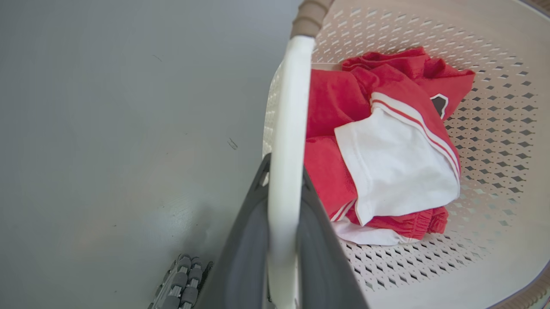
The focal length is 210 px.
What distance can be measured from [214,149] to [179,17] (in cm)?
23.5

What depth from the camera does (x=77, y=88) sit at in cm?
32.7

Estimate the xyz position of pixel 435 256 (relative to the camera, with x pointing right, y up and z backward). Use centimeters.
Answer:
(14.9, -10.1, -18.4)

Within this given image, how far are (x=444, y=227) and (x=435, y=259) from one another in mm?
37

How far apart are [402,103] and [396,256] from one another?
137 mm

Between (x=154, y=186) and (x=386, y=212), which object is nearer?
(x=386, y=212)

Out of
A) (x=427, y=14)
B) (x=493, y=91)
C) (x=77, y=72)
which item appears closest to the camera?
(x=427, y=14)

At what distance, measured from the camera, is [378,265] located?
0.601ft

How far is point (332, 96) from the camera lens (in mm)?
169

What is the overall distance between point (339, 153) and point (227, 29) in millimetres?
316

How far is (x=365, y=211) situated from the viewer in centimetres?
17.6

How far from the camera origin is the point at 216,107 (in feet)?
1.247

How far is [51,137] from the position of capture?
32.5cm

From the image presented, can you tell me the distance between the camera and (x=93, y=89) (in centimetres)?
33.3

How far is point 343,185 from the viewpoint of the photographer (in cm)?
16.2

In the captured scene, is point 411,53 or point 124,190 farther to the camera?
point 124,190

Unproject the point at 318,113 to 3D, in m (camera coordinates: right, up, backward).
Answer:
(0.038, 0.029, -0.175)

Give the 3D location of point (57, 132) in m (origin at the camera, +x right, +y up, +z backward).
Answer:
(-0.353, 0.024, -0.327)

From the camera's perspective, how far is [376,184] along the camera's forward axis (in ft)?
0.545

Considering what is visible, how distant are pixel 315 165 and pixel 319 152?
1.1cm

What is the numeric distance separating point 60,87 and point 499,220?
1.996 feet

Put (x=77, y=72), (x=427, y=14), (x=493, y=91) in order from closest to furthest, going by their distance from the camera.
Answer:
(x=427, y=14) < (x=493, y=91) < (x=77, y=72)

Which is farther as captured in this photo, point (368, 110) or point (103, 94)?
point (103, 94)
